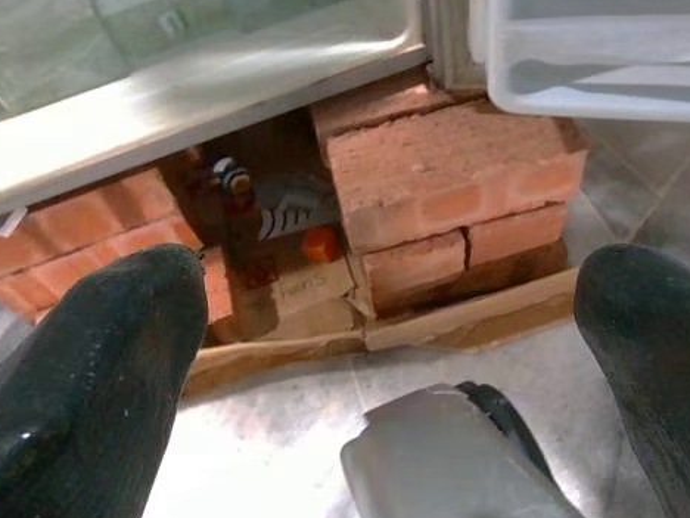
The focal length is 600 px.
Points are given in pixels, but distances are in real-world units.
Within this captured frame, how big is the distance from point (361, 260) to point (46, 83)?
0.317 metres

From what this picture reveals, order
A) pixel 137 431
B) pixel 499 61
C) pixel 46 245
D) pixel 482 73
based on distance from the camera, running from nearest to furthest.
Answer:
pixel 137 431 < pixel 499 61 < pixel 482 73 < pixel 46 245

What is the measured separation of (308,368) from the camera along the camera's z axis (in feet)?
2.063

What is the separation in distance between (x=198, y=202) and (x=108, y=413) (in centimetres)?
63.4

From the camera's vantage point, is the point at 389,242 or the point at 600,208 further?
the point at 600,208

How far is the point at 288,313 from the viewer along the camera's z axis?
2.189 ft

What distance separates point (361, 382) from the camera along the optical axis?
24.16 inches

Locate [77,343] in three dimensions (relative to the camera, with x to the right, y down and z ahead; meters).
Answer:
(-0.029, 0.009, 0.066)

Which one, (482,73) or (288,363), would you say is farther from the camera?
(288,363)

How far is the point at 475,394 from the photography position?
26.5 cm

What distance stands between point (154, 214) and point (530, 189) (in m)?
0.350

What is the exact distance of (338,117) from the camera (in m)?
0.539

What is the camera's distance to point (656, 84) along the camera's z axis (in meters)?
0.352

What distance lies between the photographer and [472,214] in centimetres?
51.9

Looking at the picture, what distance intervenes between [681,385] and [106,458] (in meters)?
0.067

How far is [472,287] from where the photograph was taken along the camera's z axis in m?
0.604

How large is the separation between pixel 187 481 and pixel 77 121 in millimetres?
345

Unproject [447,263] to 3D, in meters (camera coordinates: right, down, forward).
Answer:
(0.094, 0.004, 0.556)

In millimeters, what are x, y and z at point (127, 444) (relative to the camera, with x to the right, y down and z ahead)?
(-26, 22, 72)

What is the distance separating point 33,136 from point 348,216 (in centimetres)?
28.2

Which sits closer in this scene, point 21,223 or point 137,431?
point 137,431

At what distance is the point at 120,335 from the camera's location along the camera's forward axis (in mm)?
70

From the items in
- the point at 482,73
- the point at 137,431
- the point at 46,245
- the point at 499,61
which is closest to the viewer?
the point at 137,431
